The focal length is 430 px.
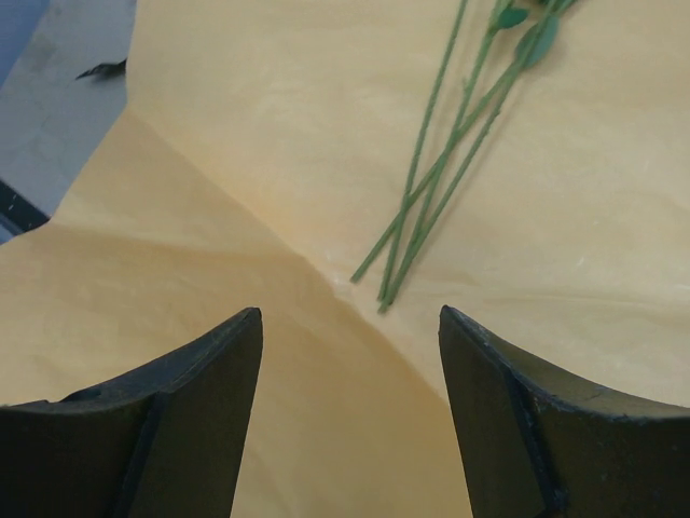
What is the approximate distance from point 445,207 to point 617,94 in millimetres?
152

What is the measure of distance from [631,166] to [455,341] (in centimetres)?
27.1

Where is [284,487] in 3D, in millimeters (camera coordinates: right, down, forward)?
(-57, 182, 347)

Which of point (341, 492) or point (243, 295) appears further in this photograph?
point (243, 295)

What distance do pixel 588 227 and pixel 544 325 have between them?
80 mm

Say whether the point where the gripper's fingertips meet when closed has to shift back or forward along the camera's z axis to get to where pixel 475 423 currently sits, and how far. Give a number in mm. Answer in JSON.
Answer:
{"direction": "back", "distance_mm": 45}

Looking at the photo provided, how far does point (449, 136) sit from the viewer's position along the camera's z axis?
349 millimetres

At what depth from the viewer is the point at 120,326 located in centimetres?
41.0

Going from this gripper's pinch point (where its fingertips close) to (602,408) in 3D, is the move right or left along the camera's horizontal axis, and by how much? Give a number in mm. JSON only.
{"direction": "right", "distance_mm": 38}

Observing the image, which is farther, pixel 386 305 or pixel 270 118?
pixel 270 118

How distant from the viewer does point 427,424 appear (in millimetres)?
327

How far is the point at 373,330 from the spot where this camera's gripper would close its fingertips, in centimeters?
20.2

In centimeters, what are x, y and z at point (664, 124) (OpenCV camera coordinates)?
(22.8, -10.3, 30.6)

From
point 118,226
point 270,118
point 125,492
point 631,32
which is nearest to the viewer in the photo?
point 125,492

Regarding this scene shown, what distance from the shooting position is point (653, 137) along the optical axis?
30.8 centimetres

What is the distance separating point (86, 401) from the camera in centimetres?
6.8

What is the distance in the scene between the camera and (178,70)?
0.440m

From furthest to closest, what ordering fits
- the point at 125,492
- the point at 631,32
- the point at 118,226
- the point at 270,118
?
1. the point at 118,226
2. the point at 270,118
3. the point at 631,32
4. the point at 125,492

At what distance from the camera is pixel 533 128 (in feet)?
1.085

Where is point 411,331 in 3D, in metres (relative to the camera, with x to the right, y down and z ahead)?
(0.046, 0.053, 0.339)

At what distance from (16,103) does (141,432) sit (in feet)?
2.019

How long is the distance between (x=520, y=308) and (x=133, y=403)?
0.299 meters

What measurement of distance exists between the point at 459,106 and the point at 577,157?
0.100 meters

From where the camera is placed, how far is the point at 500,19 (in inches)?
12.33

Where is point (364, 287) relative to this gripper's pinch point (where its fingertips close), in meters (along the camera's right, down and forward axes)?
(0.011, 0.000, 0.205)

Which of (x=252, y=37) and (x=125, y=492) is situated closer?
(x=125, y=492)

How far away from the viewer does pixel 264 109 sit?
1.322 feet
